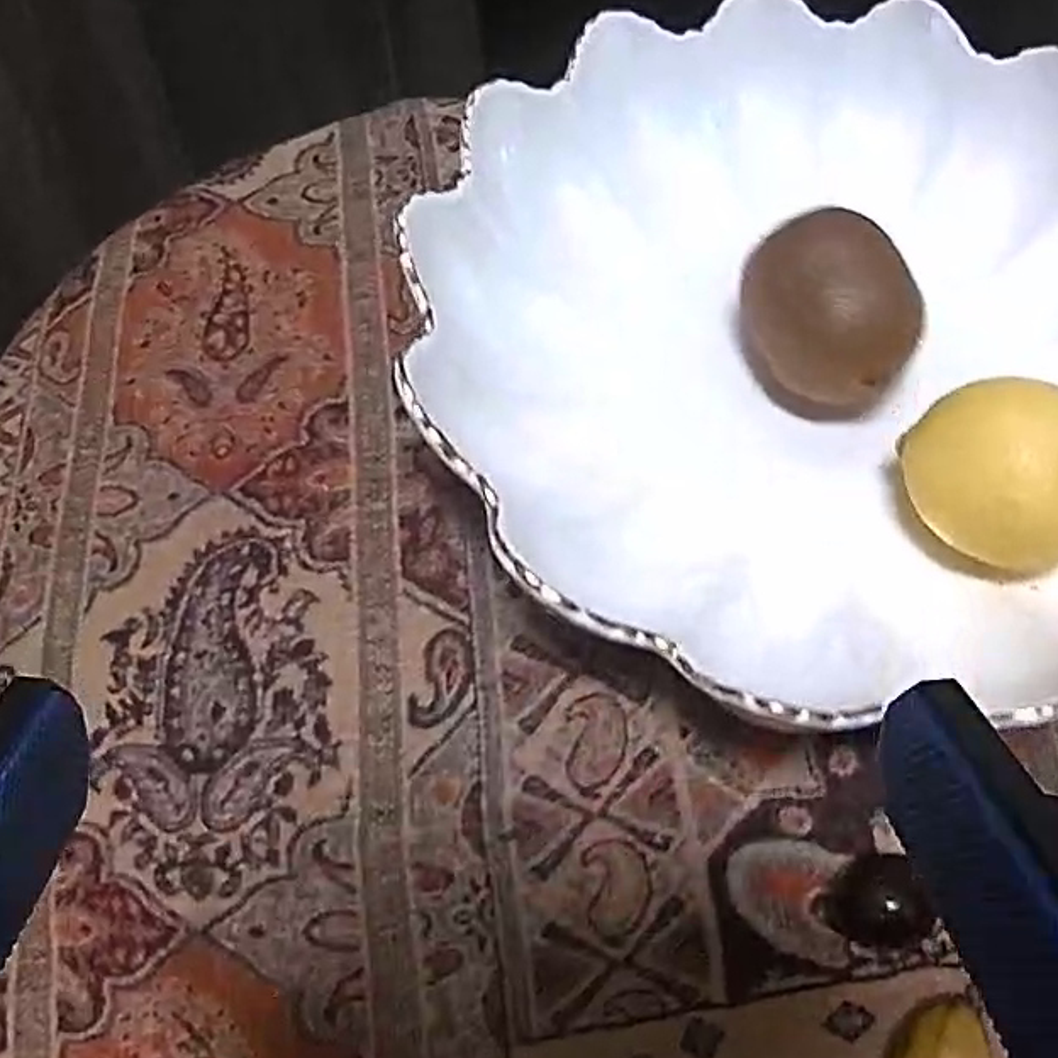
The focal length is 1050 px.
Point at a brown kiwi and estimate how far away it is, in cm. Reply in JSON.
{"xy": [829, 300], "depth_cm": 30.3}
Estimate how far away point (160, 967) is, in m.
0.247
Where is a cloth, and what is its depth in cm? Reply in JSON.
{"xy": [424, 906], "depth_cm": 25.5}
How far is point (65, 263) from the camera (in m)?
0.498
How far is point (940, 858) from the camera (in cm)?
9.1
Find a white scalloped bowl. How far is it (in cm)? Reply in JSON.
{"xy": [697, 523], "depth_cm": 30.7}
